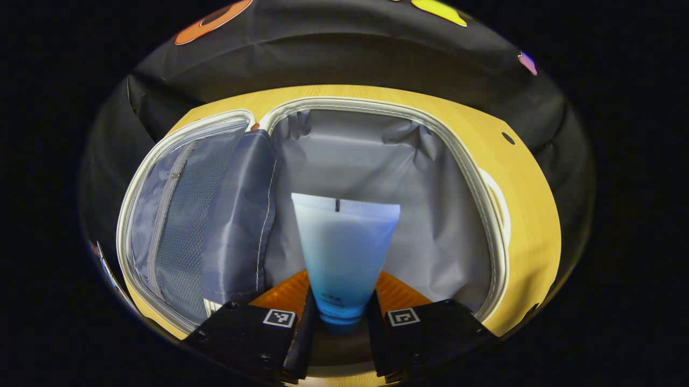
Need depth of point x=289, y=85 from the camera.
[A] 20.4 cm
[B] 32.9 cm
B

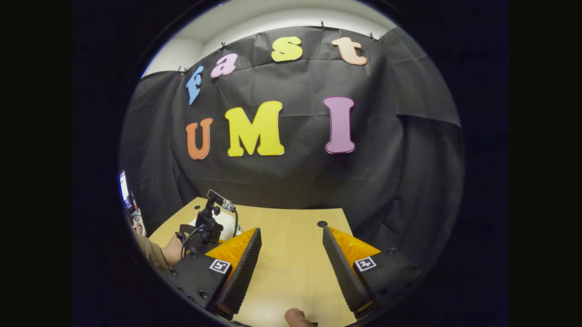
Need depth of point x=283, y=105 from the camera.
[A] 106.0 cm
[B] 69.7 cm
B

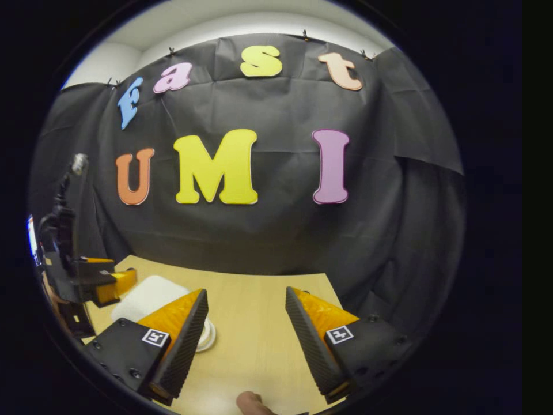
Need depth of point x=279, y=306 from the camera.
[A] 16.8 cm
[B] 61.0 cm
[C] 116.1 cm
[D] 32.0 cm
B

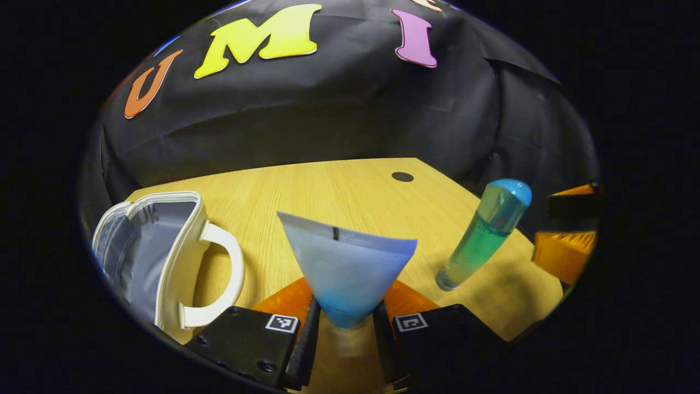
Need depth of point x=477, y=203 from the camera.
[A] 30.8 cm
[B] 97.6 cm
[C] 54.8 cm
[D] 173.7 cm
A

